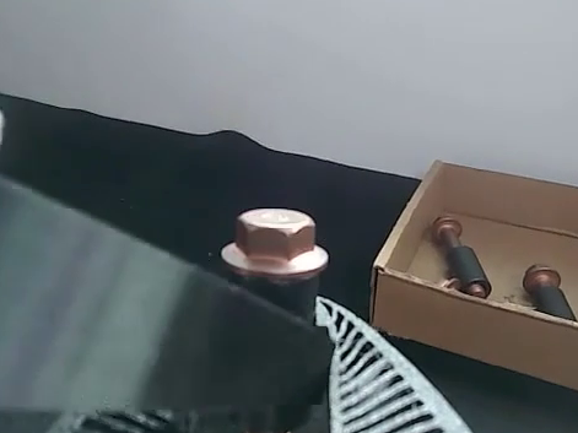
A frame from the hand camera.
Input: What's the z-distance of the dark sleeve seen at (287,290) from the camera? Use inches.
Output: about 4.5 in
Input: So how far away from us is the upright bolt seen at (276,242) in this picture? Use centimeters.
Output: about 11.4 cm
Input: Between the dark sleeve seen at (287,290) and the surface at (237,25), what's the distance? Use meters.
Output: about 0.386 m
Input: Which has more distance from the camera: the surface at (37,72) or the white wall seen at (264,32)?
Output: the surface at (37,72)
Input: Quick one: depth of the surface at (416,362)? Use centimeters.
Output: about 28.7 cm
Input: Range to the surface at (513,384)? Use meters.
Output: about 0.276 m
